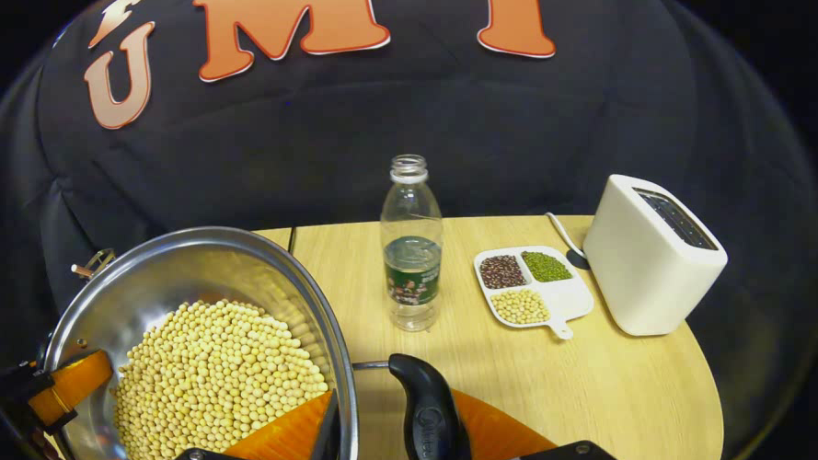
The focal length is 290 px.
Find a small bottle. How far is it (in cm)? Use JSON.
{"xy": [412, 218], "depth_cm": 25.1}
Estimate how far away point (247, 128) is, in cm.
45.3
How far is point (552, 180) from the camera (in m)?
0.555
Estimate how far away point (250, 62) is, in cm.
34.9
